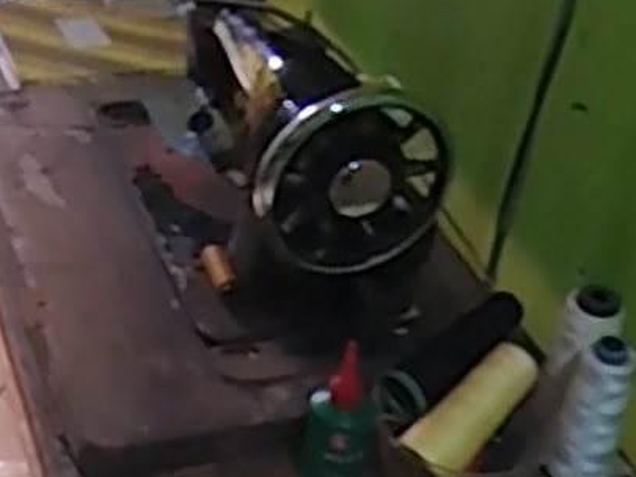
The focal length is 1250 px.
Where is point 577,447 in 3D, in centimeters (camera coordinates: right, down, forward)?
(17.5, 14.2, 84.1)

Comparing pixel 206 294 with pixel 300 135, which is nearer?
pixel 300 135

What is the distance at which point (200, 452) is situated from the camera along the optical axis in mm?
833

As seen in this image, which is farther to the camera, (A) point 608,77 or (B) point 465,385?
(A) point 608,77

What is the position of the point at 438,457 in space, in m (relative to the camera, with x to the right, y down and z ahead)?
(0.078, 0.141, 0.801)

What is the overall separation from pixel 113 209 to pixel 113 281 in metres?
0.11

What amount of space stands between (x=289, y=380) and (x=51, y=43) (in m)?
0.58

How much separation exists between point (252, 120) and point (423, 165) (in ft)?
0.43

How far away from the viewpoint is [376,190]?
84.4cm

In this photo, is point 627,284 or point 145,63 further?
point 145,63

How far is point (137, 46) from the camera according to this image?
1316 millimetres

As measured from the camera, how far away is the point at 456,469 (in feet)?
2.63

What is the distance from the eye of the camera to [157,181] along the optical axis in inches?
42.98

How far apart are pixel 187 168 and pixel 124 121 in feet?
0.37

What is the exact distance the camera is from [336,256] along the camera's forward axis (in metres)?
0.86

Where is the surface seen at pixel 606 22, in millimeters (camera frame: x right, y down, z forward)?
(213, -159, 923)

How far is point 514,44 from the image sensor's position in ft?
3.38

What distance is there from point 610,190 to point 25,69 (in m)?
0.62

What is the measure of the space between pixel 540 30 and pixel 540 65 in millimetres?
28

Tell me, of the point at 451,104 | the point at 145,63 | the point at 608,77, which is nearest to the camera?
the point at 608,77

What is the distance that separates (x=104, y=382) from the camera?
33.65 inches

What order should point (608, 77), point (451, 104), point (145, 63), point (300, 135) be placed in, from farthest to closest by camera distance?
point (145, 63) > point (451, 104) > point (608, 77) > point (300, 135)

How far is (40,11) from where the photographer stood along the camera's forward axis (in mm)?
1382
